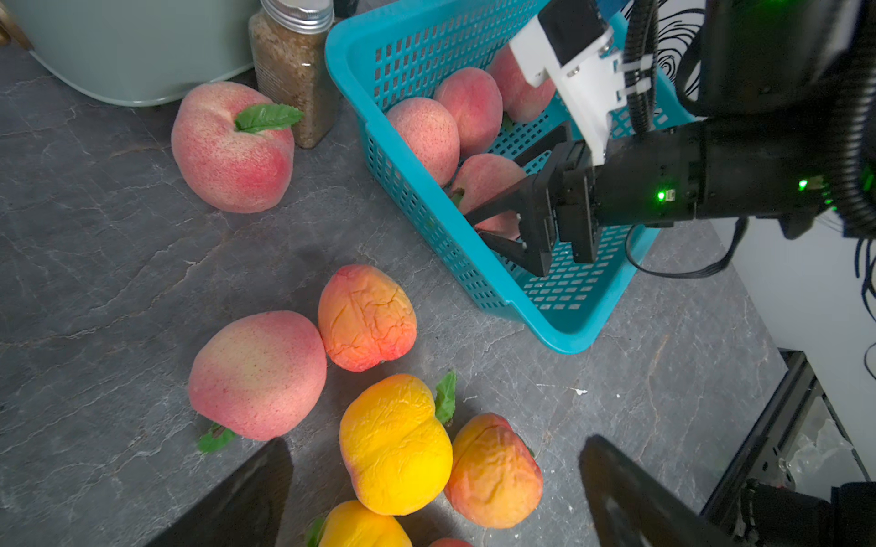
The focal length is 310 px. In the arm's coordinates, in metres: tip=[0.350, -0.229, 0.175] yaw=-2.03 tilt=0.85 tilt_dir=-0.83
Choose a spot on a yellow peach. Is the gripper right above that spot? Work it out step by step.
Yellow peach: at (395, 446)
Spot straight below the gripper: (368, 414)
Offset right in the picture ≈ 0.016 m
Offset up in the picture ≈ -0.016 m
Picture right, in the arm's axes = (cos(yaw), sin(yaw)) = (cos(-2.03), sin(-2.03)) = (-0.443, -0.896)
Picture up, in the arm's axes = (-sin(yaw), cos(yaw)) = (0.896, -0.443)
Move = offset right × picture right + offset up × picture up = 0.016 × (-0.443, -0.896) + (-0.016) × (0.896, -0.443) = (-0.021, -0.007) m
Goal = tip + move = (0.350, -0.229) + (-0.021, -0.007) = (0.329, -0.236) m
Length of the move = √((-0.021)² + (-0.007)²) = 0.022 m
Lined up (within 0.02 m)? 0.022 ≥ 0.02, so no
